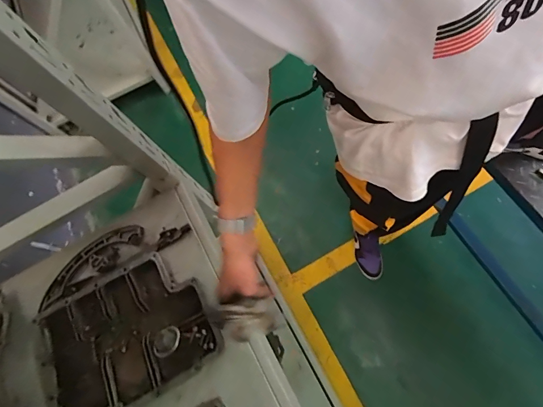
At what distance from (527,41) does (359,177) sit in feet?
0.997

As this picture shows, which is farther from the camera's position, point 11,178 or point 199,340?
point 11,178

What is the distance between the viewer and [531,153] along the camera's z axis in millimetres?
713

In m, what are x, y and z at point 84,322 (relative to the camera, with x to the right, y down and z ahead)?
(-0.359, 0.228, 0.734)

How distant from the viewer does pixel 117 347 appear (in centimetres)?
71.9

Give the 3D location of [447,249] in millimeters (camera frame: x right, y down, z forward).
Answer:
(709, 181, 1331)

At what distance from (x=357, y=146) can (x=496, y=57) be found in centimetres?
22.5

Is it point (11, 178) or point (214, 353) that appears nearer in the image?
point (214, 353)

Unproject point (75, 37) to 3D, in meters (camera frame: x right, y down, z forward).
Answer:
(-1.123, -0.973, 2.071)

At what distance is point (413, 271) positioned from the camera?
135.1 cm

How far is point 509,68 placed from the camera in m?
0.251

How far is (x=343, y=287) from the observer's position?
1393 mm

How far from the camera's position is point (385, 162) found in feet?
1.497

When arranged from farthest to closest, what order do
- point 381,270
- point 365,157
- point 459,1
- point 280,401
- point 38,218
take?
1. point 381,270
2. point 38,218
3. point 280,401
4. point 365,157
5. point 459,1

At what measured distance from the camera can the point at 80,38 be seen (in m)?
2.081

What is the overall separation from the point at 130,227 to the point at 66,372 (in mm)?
285

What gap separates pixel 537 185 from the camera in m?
0.706

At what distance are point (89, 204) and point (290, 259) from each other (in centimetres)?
88.1

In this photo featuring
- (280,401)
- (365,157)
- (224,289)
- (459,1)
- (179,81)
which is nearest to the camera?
(459,1)

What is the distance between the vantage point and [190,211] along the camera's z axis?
30.41 inches

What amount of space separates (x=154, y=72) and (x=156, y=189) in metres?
1.226

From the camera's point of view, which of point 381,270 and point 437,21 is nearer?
point 437,21

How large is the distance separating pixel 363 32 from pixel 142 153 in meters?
0.591
